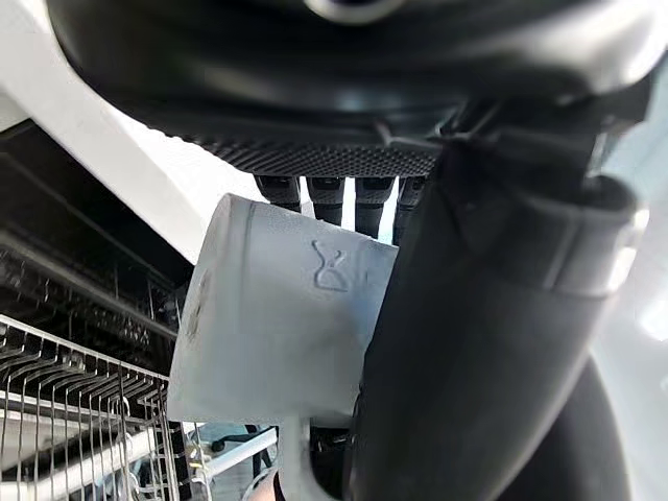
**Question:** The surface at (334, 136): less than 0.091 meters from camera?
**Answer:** yep

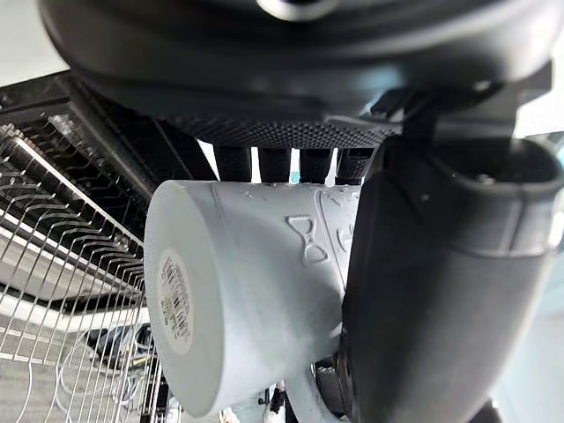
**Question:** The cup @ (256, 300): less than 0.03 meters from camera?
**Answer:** nope

